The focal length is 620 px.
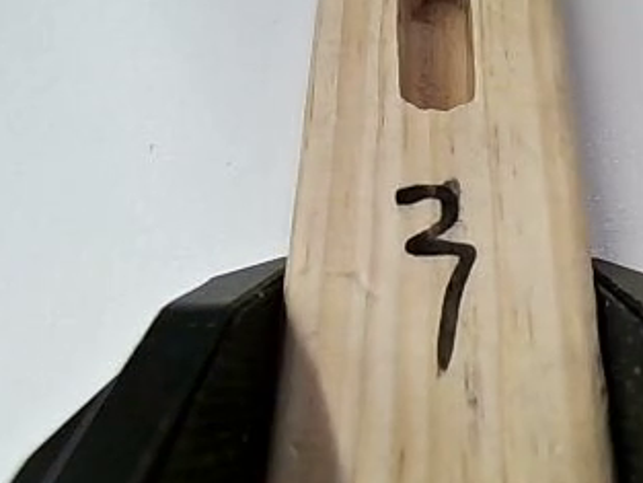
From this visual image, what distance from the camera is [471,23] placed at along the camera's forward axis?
98mm

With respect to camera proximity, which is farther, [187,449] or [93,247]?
[93,247]

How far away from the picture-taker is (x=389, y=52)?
3.90 inches

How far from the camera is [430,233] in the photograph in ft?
0.27

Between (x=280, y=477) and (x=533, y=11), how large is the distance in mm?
78

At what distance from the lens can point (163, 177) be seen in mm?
133

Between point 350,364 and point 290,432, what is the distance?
10 mm

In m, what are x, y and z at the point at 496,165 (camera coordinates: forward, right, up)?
(0.085, 0.024, 0.011)

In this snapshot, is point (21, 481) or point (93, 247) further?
point (93, 247)

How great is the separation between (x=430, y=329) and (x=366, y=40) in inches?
2.01

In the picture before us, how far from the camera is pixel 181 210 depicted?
0.423 ft

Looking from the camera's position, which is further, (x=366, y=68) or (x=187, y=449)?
(x=366, y=68)

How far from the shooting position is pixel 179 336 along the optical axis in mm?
73

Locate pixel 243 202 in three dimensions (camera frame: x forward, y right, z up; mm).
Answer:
(127, -15, 8)

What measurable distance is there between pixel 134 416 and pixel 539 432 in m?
0.04

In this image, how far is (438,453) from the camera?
69mm

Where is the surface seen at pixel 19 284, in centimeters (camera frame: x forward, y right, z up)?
(12.9, -5.4, -0.8)

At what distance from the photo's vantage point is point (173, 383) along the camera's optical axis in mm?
67

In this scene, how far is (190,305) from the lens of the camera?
0.08 meters

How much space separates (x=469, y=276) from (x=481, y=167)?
0.056ft

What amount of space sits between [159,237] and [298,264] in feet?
0.16
